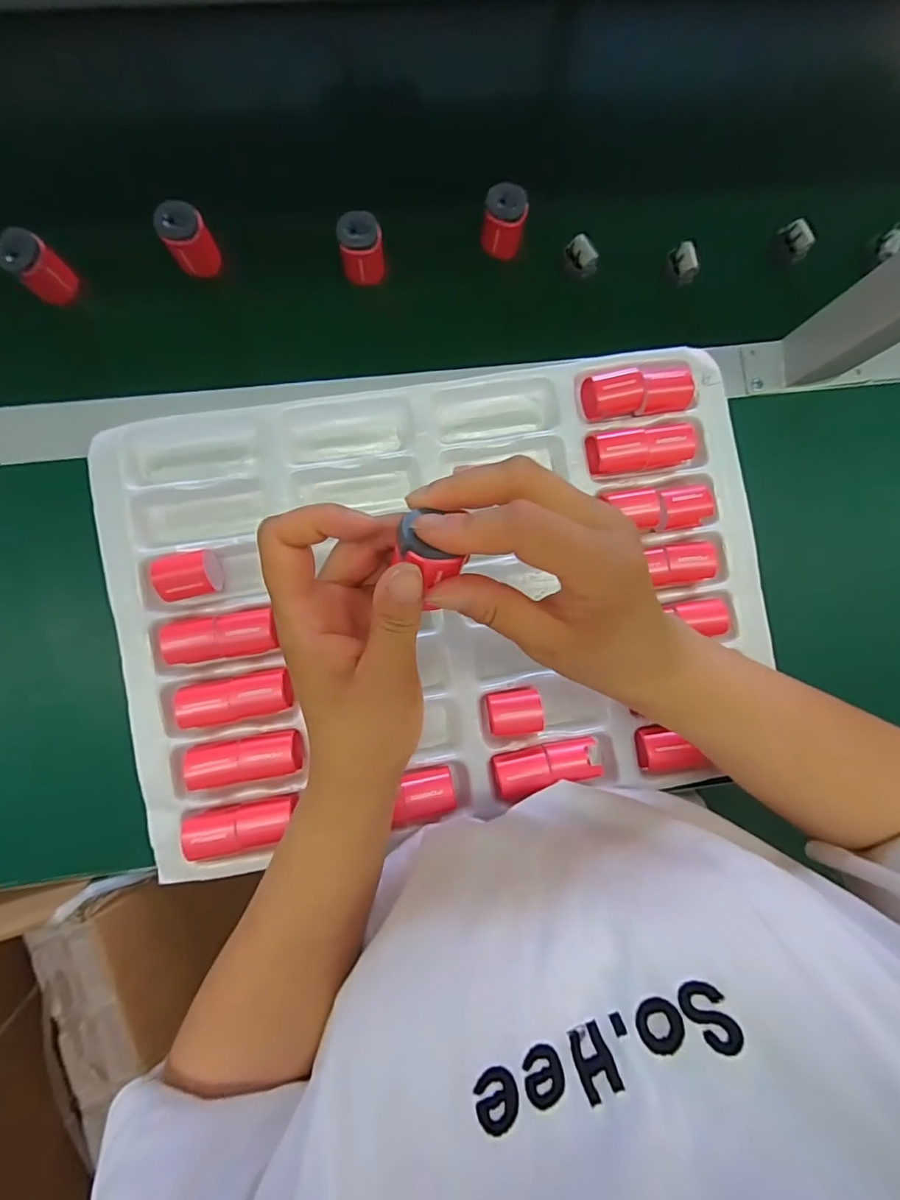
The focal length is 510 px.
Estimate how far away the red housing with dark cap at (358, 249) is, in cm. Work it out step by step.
Edge pixels: (356, 211), (366, 287)
Real span ~ 5.6 cm
Span in the image = sqrt((366 - 356)**2 + (287 - 211)**2) = 77 px
Depth = focal length * real span / span in the image = 510 * 5.6 / 77 = 37.1 cm
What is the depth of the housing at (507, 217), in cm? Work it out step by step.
Edge pixels: (509, 182), (500, 261)
Real span ~ 6.0 cm
Span in the image = sqrt((509 - 500)**2 + (261 - 182)**2) = 80 px
Depth = focal length * real span / span in the image = 510 * 6.0 / 80 = 38.2 cm
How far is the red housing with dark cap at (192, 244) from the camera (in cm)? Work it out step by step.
Edge pixels: (166, 201), (210, 279)
Real span ~ 6.4 cm
Span in the image = sqrt((210 - 166)**2 + (279 - 201)**2) = 90 px
Depth = focal length * real span / span in the image = 510 * 6.4 / 90 = 36.3 cm
